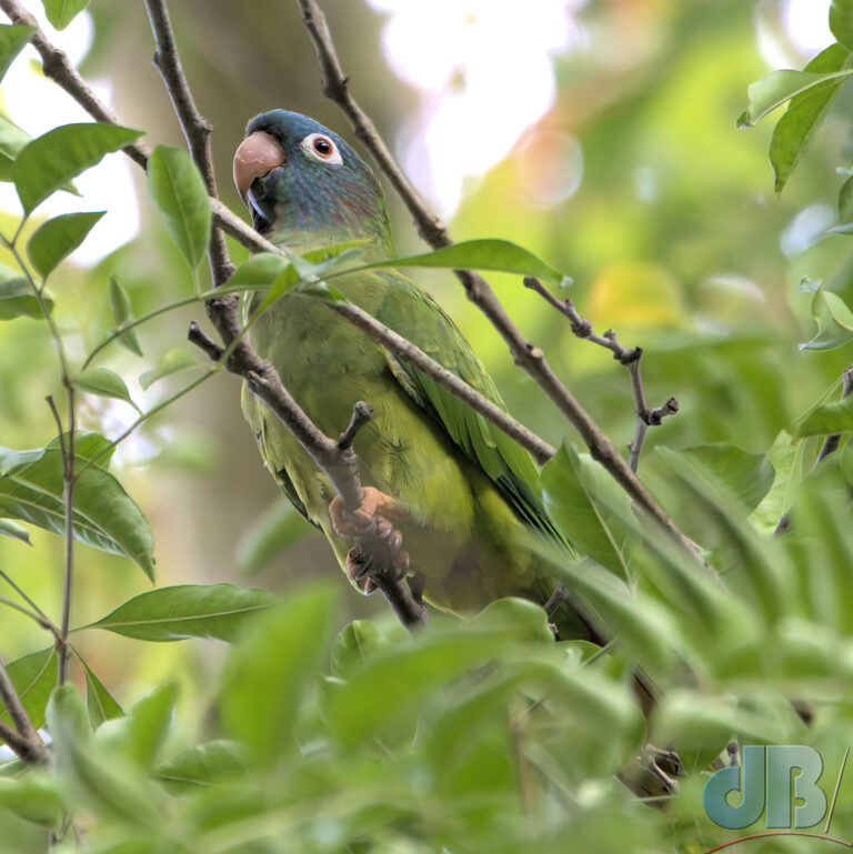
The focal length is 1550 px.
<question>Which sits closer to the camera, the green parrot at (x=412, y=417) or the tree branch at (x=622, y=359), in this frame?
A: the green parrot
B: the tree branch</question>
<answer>B</answer>
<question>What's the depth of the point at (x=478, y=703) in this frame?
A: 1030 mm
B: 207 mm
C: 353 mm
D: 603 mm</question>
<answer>C</answer>
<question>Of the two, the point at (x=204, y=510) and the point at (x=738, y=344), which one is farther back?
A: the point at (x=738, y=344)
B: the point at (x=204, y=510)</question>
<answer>B</answer>
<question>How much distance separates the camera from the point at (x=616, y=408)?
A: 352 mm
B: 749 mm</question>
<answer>B</answer>
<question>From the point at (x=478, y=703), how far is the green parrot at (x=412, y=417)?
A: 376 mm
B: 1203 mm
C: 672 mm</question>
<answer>A</answer>
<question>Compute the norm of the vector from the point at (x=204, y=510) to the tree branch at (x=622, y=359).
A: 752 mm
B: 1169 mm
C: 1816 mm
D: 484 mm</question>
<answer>D</answer>
